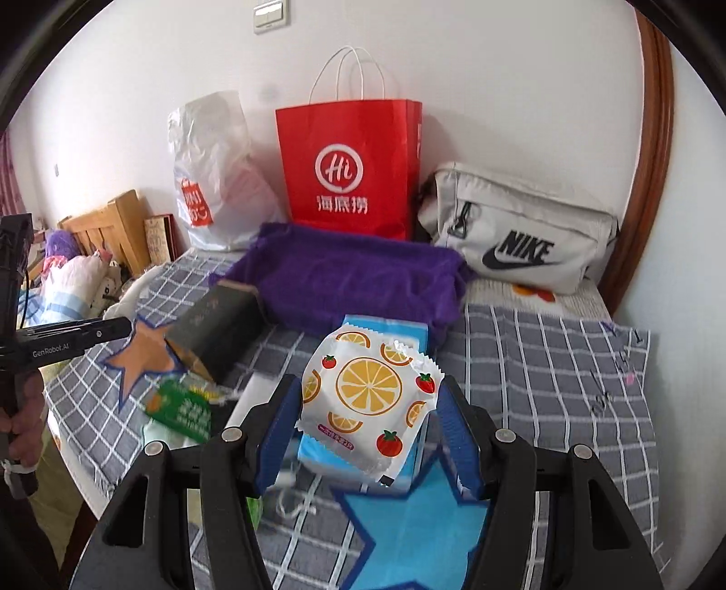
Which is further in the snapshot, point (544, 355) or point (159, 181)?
point (159, 181)

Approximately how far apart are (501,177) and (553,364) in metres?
0.288

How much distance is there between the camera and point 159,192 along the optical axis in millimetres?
678

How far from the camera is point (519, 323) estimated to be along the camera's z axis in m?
0.362

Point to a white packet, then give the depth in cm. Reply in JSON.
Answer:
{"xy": [363, 436], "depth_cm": 10.5}

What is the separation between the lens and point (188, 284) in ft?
1.470

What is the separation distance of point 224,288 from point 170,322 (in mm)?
145

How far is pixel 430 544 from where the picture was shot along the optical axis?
163mm

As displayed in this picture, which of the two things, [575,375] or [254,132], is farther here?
[254,132]

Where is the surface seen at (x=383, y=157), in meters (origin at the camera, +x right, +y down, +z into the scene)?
(0.022, -0.234, 0.387)

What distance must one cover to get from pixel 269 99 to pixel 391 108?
1.031 feet

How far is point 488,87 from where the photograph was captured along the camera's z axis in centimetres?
35.1

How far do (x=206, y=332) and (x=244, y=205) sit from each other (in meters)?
0.286

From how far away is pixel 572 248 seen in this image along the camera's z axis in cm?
36.0

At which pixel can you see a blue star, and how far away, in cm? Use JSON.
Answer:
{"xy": [409, 522], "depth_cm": 18.2}

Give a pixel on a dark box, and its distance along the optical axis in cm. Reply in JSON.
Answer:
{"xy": [218, 331], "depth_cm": 28.0}

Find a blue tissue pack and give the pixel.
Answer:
(386, 329)

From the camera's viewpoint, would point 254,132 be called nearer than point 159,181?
Yes

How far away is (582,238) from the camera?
35.1cm

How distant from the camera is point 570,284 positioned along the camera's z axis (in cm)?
39.5

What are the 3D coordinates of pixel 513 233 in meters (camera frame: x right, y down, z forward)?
(0.224, -0.117, 0.380)
